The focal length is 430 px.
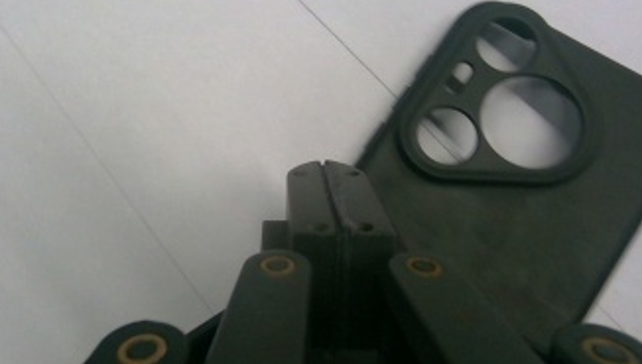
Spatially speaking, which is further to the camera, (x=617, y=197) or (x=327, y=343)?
(x=617, y=197)

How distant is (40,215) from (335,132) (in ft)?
0.348

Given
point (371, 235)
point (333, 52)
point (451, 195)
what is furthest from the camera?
point (333, 52)

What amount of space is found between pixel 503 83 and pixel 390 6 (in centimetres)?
4.7

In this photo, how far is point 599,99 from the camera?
136 mm

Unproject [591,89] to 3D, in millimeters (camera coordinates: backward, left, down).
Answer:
(-137, -82, -28)

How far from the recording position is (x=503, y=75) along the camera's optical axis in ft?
0.448

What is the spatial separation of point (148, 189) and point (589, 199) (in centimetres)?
13.7

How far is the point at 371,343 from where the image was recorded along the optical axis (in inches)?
3.14

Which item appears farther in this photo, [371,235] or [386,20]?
[386,20]

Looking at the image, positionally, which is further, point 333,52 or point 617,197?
point 333,52

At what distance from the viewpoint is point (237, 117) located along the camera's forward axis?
14.7 centimetres

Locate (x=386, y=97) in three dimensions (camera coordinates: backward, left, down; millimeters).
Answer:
(-148, -22, -29)

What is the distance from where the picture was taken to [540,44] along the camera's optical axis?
13.8 centimetres

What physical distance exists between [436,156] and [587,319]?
66 mm

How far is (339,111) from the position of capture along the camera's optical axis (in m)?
0.147

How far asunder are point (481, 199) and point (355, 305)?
6.6 cm

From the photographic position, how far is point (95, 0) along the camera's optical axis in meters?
0.155

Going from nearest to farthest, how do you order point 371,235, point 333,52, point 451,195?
1. point 371,235
2. point 451,195
3. point 333,52

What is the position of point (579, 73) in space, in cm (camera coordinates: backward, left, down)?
(-13.8, -7.9, -3.3)

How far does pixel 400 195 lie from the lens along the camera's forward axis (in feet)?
0.423

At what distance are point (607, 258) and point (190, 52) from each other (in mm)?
147

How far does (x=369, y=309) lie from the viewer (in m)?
0.079
